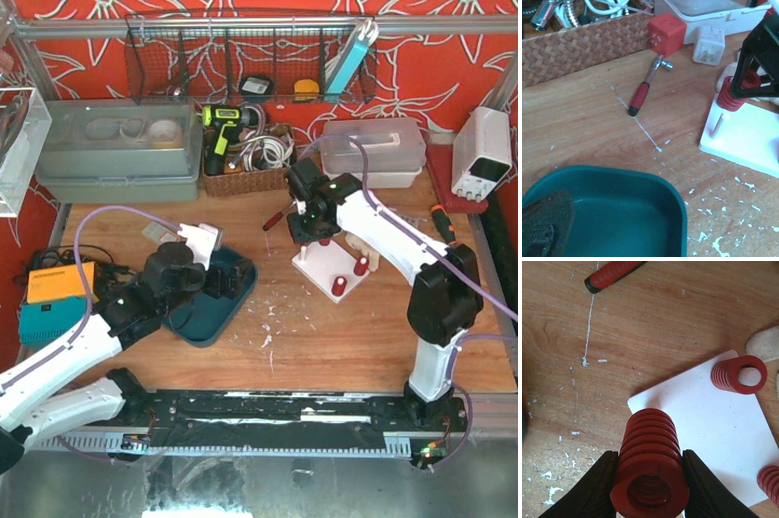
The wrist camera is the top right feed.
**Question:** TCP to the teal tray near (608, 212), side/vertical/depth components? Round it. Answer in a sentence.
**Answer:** You'd move 4 inches left, 6 inches down and 6 inches forward.

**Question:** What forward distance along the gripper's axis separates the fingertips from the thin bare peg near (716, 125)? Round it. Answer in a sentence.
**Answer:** I'd say 9 inches.

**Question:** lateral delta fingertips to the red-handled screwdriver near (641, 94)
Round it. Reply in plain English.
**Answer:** 3 inches left to line up with the red-handled screwdriver near (641, 94).

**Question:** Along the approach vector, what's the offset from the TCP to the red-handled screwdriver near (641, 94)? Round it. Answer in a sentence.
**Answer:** I'd say 12 inches.

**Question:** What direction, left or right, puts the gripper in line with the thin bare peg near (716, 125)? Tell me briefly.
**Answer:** My answer: right.

